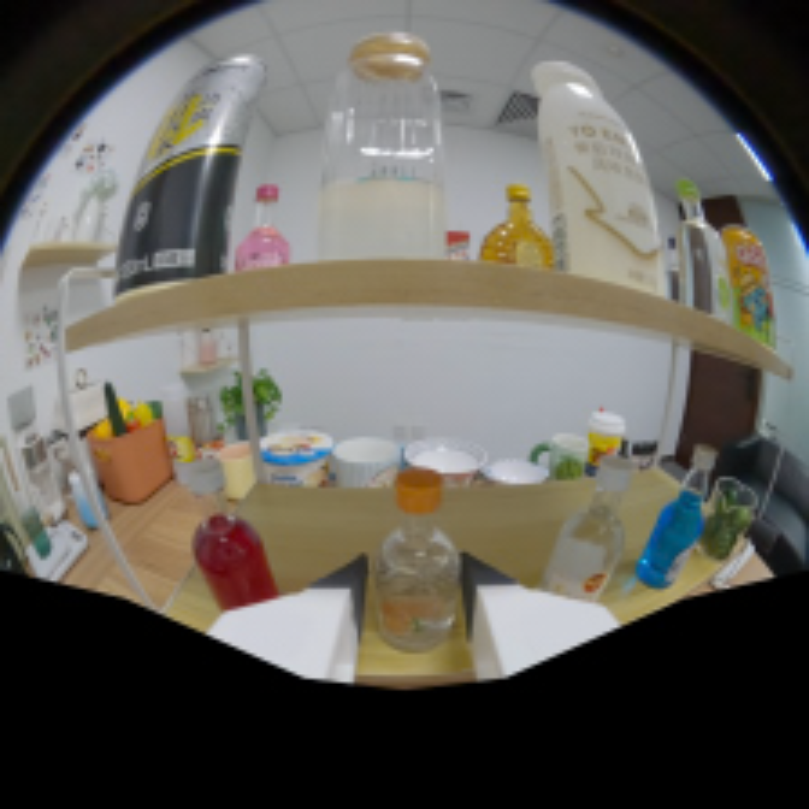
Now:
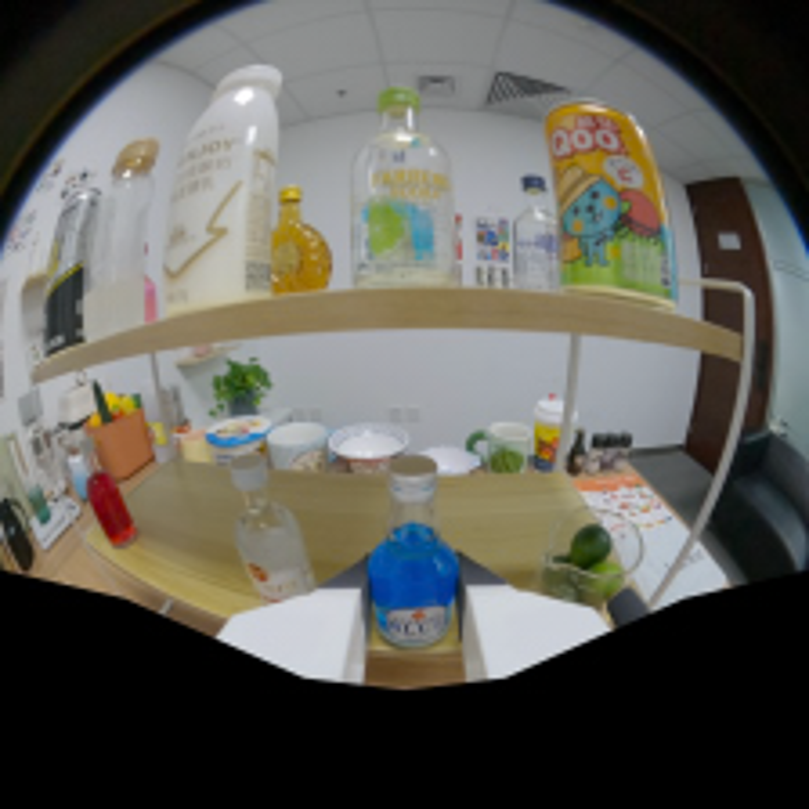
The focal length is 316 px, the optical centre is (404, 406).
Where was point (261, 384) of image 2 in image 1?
[272, 398]
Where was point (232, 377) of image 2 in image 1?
[242, 389]
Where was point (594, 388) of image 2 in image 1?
[591, 403]
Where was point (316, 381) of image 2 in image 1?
[318, 396]
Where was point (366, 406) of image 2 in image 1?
[370, 422]
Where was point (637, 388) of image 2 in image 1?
[631, 402]
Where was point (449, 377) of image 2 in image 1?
[454, 394]
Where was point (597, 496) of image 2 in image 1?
hidden
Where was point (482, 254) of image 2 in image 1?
hidden
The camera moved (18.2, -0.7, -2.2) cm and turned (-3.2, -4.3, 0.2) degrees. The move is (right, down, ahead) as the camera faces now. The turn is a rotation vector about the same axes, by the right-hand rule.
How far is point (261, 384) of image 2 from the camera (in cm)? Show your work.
In image 1: (272, 398)
Lens distortion: too large to triangulate
Estimated depth ≈ 135.8 cm
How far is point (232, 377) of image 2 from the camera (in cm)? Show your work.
In image 1: (242, 389)
Lens distortion: too large to triangulate
Estimated depth ≈ 128.0 cm
